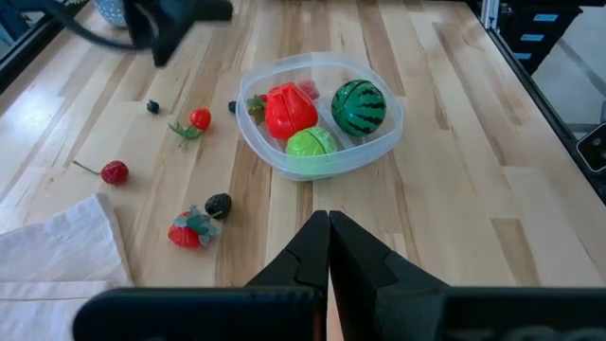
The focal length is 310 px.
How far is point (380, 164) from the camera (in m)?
0.353
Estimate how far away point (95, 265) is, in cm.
26.2
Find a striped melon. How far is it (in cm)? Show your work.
Location: (358, 107)
Edges: (339, 88), (378, 127)
Size in the image = √((378 - 339)² + (127 - 88)²) = 55 px
Actual size ≈ 6.0 cm
Depth = focal length · actual size / size in the image = 310 · 6.0 / 55 = 33.8 cm
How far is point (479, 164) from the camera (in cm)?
35.9
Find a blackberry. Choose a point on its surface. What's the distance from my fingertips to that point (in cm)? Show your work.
Where the fingertips would meet: at (334, 227), depth ≈ 11.0 cm
Blackberry: at (218, 204), depth ≈ 29.4 cm
Forward = object depth - fingertip depth = 29.4 - 11.0 = 18.4 cm
Right of the fingertips ≈ -9.4 cm
Down from the fingertips ≈ 1.0 cm
Total distance = √(forward² + right² + down²) = √(18.4² + (-9.4)² + 1.0²) = 20.7 cm
